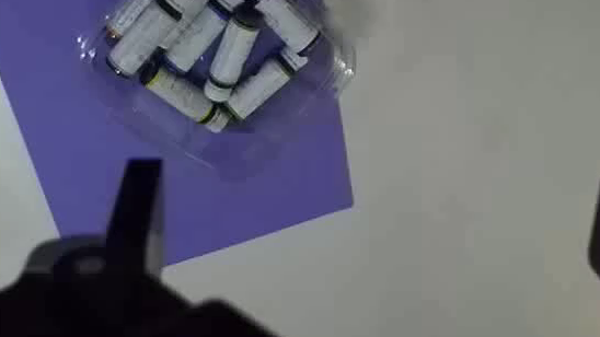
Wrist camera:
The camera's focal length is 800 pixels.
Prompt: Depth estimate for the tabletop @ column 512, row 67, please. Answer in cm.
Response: 73.6 cm.

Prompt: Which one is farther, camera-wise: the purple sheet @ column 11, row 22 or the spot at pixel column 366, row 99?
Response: The spot at pixel column 366, row 99.

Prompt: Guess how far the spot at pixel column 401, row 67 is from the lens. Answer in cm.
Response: 69.9 cm.

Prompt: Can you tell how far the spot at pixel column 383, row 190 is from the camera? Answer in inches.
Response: 30.1 in.

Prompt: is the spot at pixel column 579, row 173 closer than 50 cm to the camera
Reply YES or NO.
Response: NO.

